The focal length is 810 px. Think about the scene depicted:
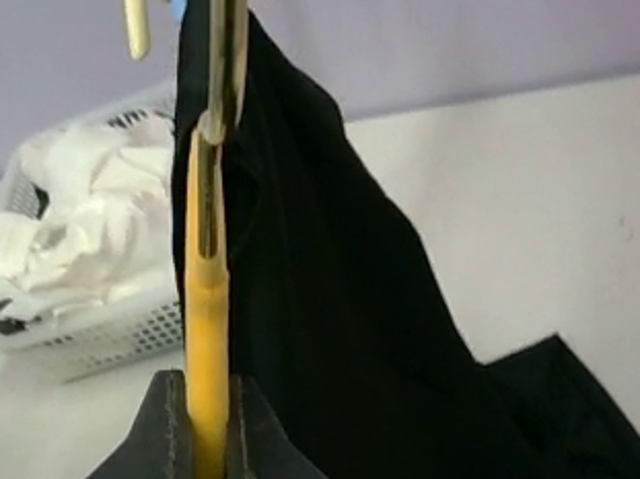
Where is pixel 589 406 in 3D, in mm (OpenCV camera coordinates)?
(183, 115, 572)

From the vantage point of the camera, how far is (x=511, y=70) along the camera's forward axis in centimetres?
85.6

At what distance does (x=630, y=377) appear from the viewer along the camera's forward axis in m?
0.590

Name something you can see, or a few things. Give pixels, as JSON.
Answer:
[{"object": "yellow hanger", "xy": [212, 251]}, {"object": "t-shirt", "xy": [348, 313]}]

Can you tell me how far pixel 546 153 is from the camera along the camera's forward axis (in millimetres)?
787

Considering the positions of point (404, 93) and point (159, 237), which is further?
point (404, 93)

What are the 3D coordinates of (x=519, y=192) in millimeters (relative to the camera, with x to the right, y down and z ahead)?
(178, -42, 759)

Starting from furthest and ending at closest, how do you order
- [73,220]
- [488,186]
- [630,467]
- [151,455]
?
[488,186], [73,220], [630,467], [151,455]

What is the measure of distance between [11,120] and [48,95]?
0.078 m

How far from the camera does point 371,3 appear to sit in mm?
825

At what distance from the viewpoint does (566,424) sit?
564 mm

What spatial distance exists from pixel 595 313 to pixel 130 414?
1.296ft

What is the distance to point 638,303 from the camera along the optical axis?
634mm

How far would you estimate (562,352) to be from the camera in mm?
614

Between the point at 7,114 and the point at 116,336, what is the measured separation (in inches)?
17.70

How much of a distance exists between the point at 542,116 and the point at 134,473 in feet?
2.585

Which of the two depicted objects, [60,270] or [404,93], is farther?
[404,93]

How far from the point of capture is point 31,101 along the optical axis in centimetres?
98.4
